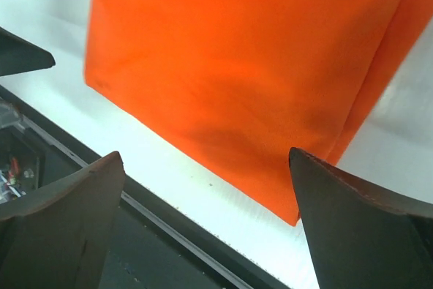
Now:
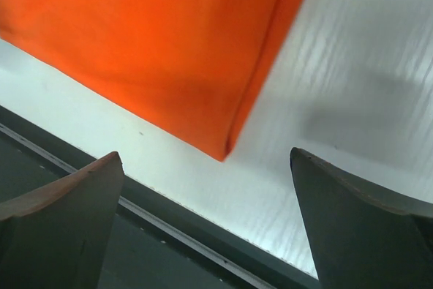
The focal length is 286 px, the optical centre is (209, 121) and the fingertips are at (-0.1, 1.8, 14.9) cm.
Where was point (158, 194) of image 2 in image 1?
[215, 238]
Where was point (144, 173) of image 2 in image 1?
[205, 217]
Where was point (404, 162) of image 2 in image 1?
out of view
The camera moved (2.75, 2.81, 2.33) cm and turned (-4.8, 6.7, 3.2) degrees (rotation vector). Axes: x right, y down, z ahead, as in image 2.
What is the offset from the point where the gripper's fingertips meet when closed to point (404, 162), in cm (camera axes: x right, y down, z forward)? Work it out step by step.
Same point in image 1: out of view, so can't triangulate
Depth ≈ 13.8 cm
Right of the camera ≈ 9.6 cm
Down from the camera ≈ 2.0 cm
From the fingertips = (right, down, depth) − fingertips = (9.6, 2.0, 13.8) − (-0.1, 1.8, 14.9) = (9.7, 0.2, -1.1) cm
Between the fingers? no
